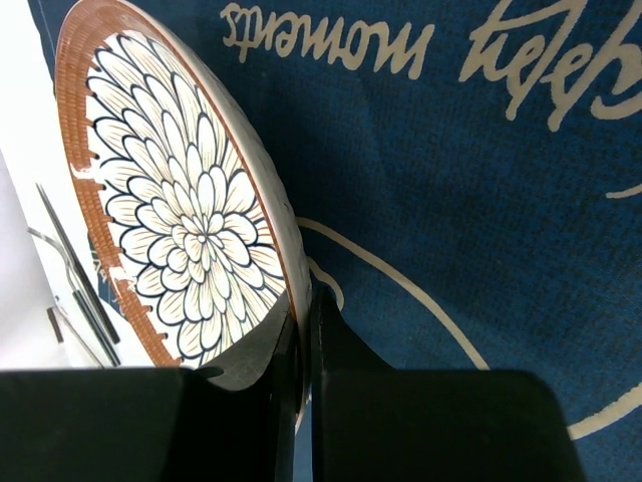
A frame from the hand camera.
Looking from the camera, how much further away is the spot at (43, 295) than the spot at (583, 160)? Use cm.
62.2

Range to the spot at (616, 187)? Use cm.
9.5

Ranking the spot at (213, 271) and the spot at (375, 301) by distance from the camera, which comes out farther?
spot at (213, 271)

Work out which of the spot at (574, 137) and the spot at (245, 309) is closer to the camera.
spot at (574, 137)

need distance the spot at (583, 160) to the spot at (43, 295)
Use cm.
85.6

